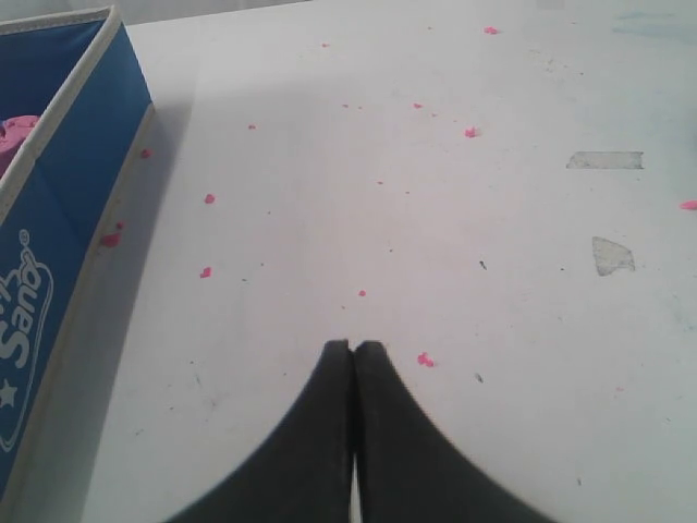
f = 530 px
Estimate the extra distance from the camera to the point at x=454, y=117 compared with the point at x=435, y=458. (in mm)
366 millimeters.
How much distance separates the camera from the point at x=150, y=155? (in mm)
440 millimeters.
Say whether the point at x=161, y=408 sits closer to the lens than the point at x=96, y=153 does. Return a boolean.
True
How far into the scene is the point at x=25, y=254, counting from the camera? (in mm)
273 millimeters.
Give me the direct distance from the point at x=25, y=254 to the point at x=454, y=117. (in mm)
319 millimeters.
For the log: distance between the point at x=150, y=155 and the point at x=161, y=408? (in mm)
237 millimeters.
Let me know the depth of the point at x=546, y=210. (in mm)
349 millimeters.
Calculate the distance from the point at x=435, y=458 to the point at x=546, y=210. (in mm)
303 millimeters.
